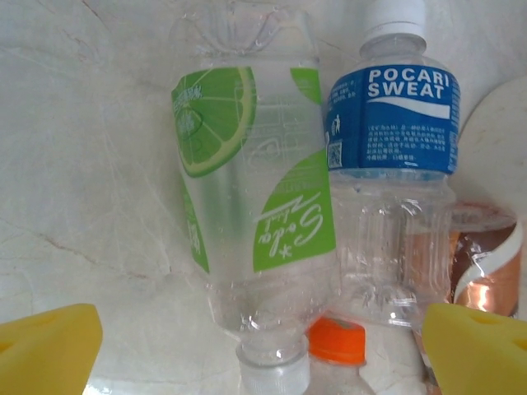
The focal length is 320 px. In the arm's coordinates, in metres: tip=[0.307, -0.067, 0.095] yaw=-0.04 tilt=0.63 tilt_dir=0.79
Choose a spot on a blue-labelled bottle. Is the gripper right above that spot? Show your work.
Blue-labelled bottle: at (392, 121)
Spot straight below the gripper: (232, 299)
Gap right in the picture ≈ 0.073 m
Gap up in the picture ≈ 0.069 m
Picture right, in the arm's axes = (cos(yaw), sin(yaw)) = (cos(-0.04), sin(-0.04)) = (0.999, -0.040)
Picture up, in the arm's axes = (-sin(yaw), cos(yaw)) = (0.040, 0.999)
Move = gap right × picture right + gap up × picture up = 0.073 × (0.999, -0.040) + 0.069 × (0.040, 0.999) = (0.076, 0.066) m
New position = tip + move = (0.307, -0.067) + (0.076, 0.066) = (0.383, -0.001) m
Length of the move = √(0.076² + 0.066²) = 0.101 m
Lined up (within 0.02 m)? 0.101 ≥ 0.02, so no
